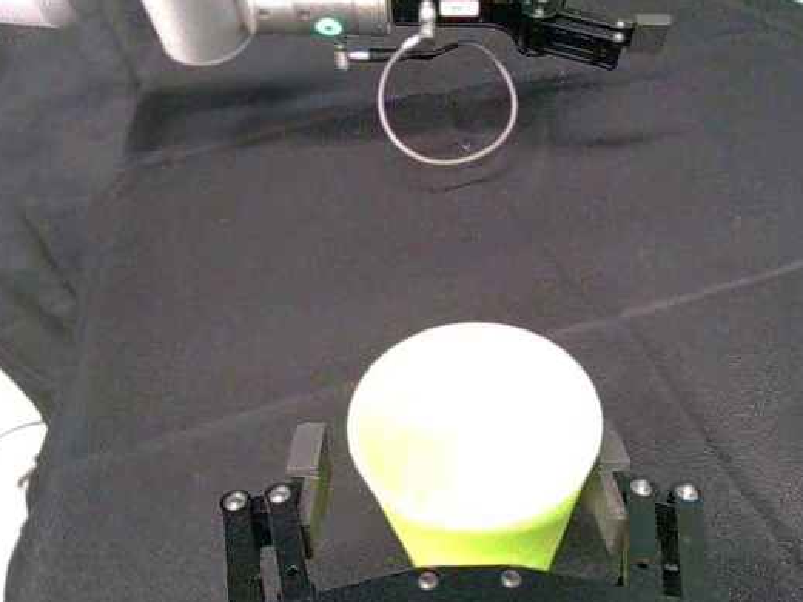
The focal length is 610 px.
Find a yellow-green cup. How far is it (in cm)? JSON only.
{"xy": [467, 401], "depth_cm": 19.2}
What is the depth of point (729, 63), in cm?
47.2
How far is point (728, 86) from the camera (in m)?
0.442
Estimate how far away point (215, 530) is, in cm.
23.0
